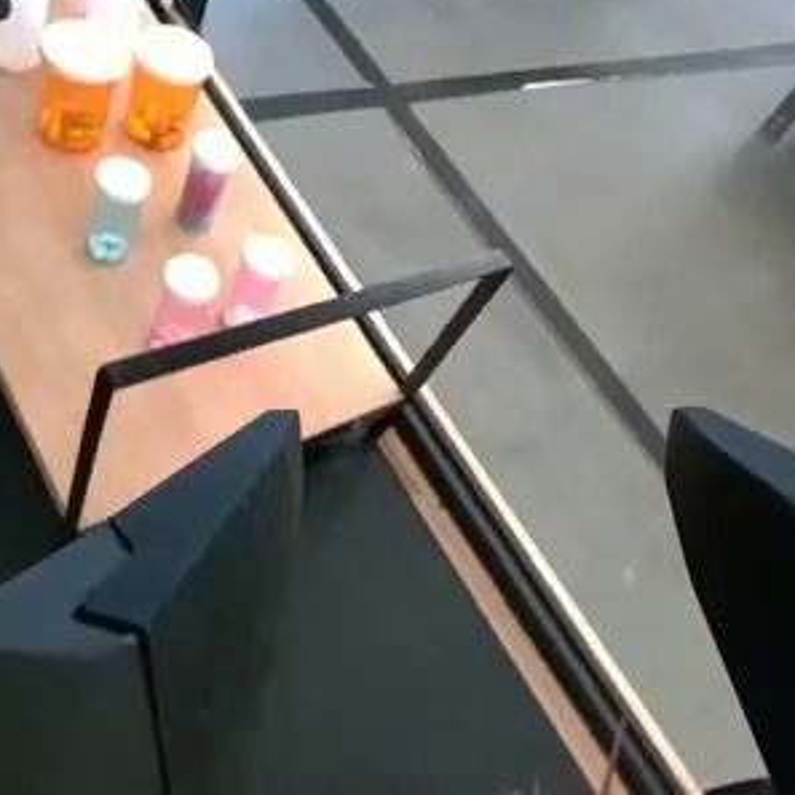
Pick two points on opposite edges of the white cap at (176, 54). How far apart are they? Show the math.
Real size ≈ 4.3 cm
Opposite edges: (135, 54), (210, 54)
Apparent size = 210 - 135 = 75 px
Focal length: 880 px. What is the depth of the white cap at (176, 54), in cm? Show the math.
Distance = focal length · real size / apparent size = 880 · 4.3 / 75 = 50.5 cm
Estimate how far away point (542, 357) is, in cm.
185.4
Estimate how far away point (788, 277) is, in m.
2.42
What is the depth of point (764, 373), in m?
2.12
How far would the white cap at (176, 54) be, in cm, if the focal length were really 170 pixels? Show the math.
Distance = focal length · real size / apparent size = 170 · 4.3 / 75 = 9.7 cm
